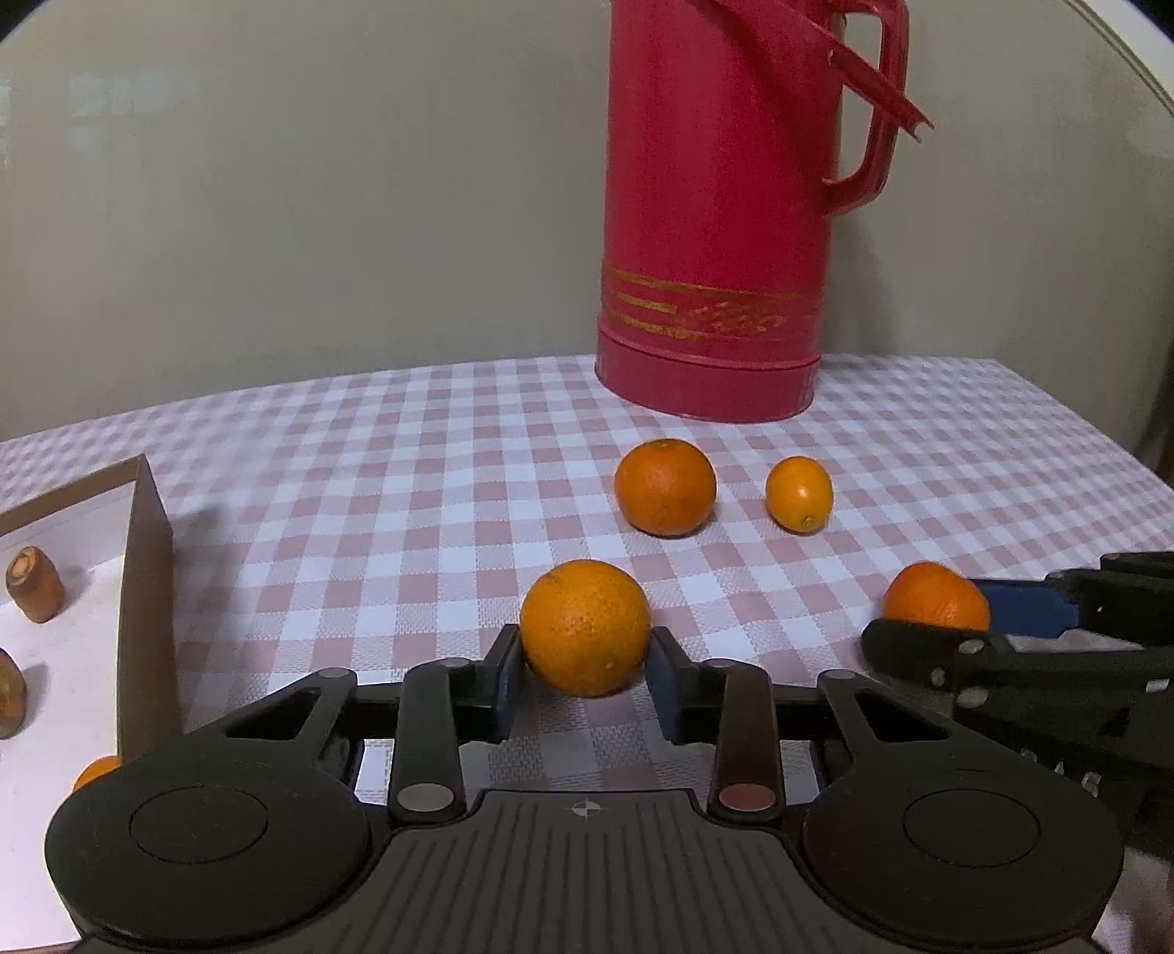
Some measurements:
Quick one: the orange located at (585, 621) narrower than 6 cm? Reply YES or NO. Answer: YES
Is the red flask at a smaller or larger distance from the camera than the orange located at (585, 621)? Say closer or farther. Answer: farther
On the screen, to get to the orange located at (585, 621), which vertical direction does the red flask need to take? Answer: down
